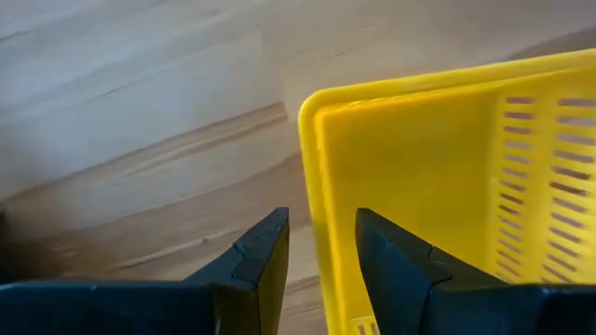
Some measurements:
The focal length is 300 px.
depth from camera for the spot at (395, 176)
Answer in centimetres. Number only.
15.4
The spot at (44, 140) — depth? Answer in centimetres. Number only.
14.4
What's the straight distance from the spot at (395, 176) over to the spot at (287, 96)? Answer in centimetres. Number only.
6.8
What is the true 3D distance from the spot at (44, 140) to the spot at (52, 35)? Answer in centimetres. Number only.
4.9
